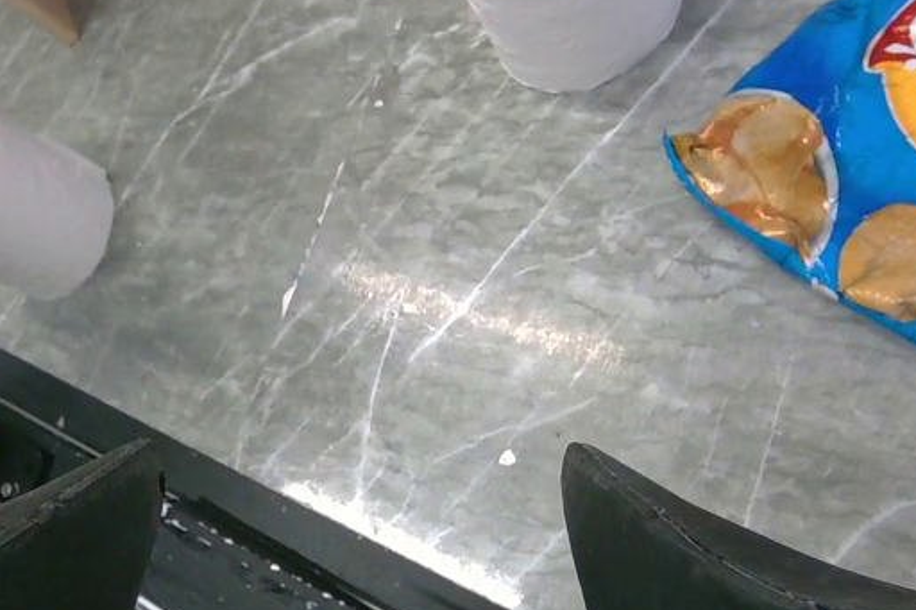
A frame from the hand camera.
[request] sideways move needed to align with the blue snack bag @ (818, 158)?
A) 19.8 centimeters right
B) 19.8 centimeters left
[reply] A
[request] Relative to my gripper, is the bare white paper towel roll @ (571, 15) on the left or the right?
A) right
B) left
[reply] A
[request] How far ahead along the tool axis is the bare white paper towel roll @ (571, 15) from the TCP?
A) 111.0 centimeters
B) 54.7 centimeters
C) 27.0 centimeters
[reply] C
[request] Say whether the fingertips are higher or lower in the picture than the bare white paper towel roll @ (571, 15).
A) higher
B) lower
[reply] B
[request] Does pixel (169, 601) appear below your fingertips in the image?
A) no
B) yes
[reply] B
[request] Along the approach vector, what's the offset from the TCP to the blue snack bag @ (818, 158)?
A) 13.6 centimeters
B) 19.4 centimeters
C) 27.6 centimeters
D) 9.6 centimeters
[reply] B
